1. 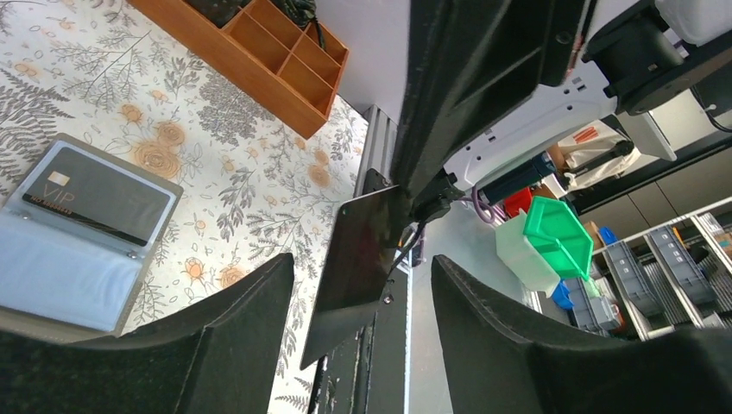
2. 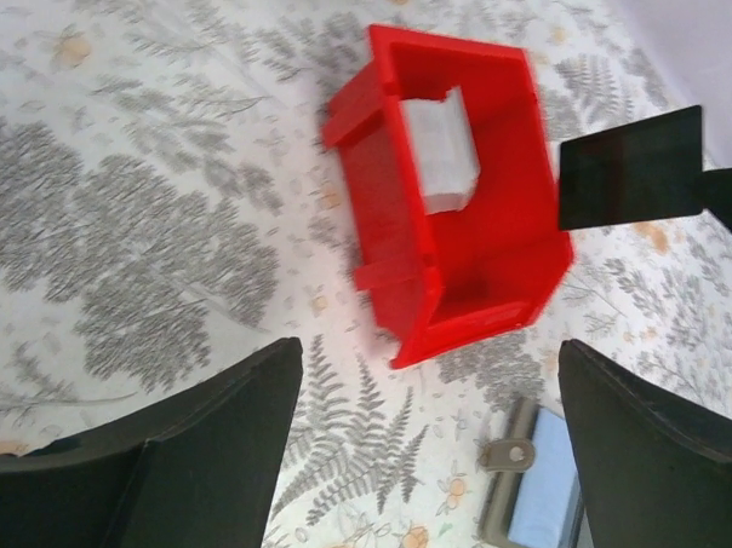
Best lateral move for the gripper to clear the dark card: left.
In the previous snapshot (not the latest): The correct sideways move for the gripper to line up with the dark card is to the left.
